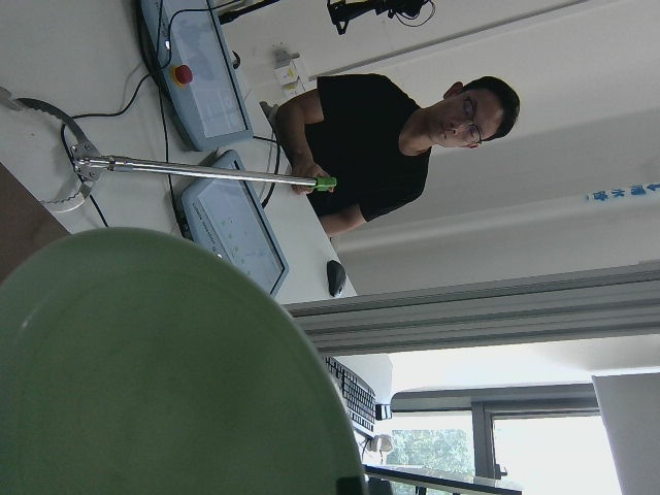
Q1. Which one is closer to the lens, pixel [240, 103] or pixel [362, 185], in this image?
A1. Pixel [240, 103].

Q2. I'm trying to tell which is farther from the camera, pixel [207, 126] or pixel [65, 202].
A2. Pixel [207, 126].

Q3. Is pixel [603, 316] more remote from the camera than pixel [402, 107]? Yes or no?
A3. No.

